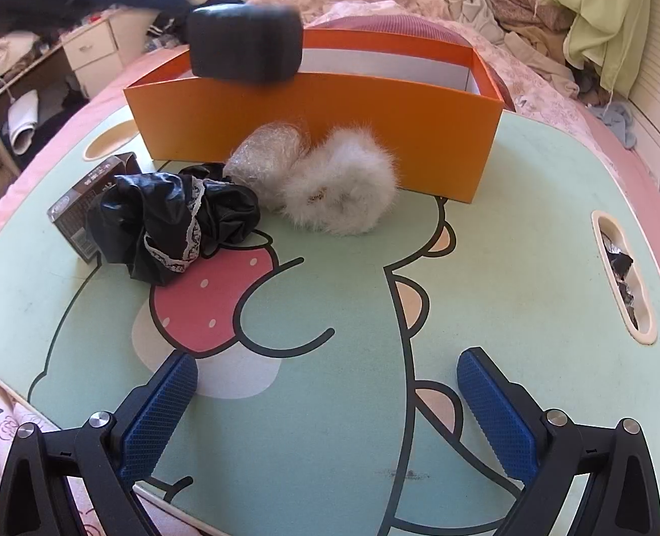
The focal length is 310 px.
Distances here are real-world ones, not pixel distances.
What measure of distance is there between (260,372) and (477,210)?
0.484ft

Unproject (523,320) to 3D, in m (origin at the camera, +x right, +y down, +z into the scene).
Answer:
(0.093, 0.026, 0.127)

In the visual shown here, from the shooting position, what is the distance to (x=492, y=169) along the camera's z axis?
0.19 m

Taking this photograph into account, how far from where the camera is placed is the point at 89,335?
126 mm

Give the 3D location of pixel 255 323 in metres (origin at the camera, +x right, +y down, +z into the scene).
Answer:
(-0.032, 0.024, 0.131)

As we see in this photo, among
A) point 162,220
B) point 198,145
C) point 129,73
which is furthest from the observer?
point 129,73

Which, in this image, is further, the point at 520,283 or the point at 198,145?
the point at 198,145

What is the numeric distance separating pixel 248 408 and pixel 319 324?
46 millimetres

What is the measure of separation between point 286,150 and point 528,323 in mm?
150

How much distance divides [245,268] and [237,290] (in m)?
0.01

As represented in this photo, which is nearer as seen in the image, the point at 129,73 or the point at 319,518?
the point at 319,518

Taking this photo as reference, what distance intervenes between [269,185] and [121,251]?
0.276 feet

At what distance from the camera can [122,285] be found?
0.473 feet

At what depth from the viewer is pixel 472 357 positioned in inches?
4.03

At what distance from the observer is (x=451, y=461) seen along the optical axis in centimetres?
9.5

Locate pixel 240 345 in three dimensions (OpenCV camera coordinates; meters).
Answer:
(-0.038, 0.033, 0.126)

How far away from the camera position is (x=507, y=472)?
6.5 centimetres

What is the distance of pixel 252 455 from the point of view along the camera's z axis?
9.9 centimetres

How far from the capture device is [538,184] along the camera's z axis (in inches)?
7.23

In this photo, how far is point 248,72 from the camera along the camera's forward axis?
0.13 meters

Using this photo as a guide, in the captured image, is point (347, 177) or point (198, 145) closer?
point (347, 177)

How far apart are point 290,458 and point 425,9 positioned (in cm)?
123.5

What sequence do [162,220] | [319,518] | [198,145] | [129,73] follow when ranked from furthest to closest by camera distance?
[129,73]
[198,145]
[162,220]
[319,518]
